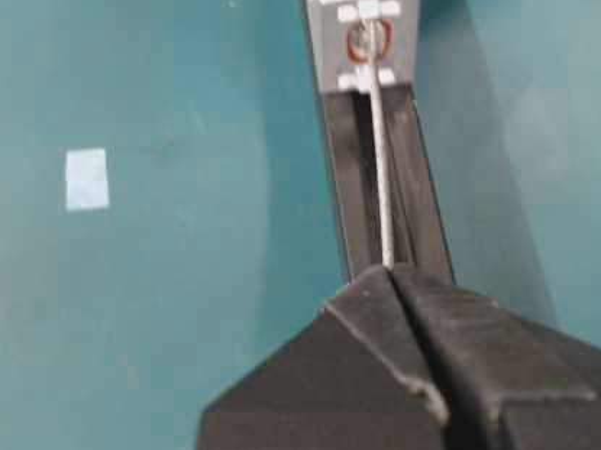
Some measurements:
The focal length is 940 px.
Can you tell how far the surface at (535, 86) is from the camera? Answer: 248 mm
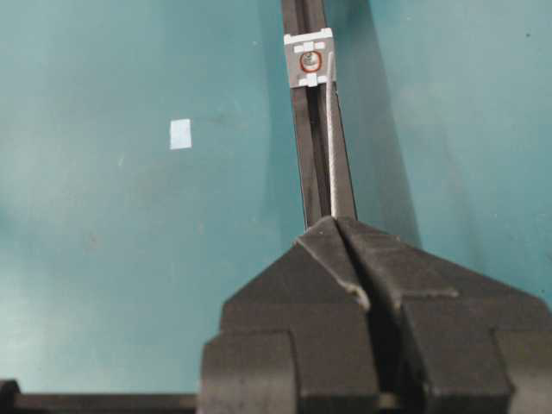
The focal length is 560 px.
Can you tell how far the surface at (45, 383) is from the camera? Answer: 235 mm
